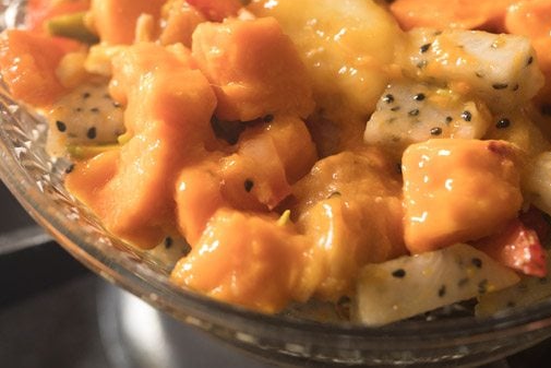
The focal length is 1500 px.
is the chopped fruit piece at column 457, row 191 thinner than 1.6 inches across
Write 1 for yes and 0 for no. 1
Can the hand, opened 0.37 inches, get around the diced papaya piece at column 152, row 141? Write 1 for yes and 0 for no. 0
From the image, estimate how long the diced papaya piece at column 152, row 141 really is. 1.6 inches
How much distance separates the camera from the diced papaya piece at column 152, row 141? 11.5 inches
